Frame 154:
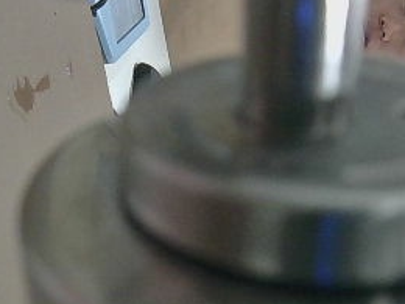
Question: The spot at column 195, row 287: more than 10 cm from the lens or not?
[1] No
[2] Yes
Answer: 2

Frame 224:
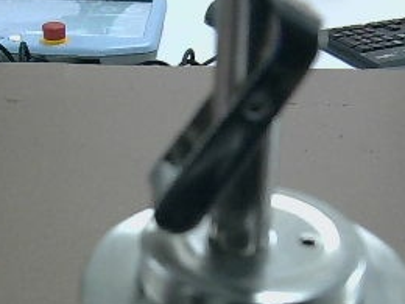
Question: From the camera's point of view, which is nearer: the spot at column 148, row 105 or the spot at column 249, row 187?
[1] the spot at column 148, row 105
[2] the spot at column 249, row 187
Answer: 2

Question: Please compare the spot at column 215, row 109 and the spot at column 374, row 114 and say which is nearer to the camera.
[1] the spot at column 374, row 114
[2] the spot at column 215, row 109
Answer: 2

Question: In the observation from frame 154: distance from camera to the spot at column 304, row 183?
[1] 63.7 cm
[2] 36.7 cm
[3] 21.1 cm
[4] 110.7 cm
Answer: 3

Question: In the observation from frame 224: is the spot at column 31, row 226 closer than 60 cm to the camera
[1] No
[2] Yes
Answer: 2

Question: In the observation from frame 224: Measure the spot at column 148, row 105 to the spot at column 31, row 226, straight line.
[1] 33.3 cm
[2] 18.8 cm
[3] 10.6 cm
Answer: 2

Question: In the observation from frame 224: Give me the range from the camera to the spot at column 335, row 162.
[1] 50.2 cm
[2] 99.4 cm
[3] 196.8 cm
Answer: 1

